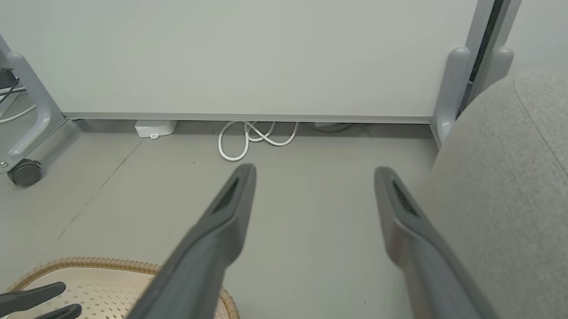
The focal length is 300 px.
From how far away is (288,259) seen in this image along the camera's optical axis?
523 mm

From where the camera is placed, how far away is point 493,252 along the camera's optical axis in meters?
0.21

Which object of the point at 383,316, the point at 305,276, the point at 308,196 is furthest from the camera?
the point at 308,196

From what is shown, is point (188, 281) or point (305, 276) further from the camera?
point (305, 276)

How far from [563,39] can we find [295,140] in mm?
579

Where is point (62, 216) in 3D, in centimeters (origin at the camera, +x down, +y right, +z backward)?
(11.7, -45.6, -65.7)

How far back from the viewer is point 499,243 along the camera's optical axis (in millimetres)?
206

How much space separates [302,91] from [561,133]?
1.634 ft

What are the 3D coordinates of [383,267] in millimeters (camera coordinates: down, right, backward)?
(182, 166, -488)

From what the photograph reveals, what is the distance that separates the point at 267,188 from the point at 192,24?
1.155 ft

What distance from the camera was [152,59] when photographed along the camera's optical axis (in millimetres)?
659

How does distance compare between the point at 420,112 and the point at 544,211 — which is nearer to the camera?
the point at 544,211

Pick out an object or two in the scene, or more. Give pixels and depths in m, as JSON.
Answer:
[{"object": "pale panel", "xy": [234, 19], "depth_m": 0.568}]

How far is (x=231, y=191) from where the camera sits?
94 millimetres

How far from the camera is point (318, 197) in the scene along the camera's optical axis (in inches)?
24.18

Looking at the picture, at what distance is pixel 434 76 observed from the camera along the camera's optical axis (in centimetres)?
57.5

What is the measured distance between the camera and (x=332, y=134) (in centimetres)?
75.4

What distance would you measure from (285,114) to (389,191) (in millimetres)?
624
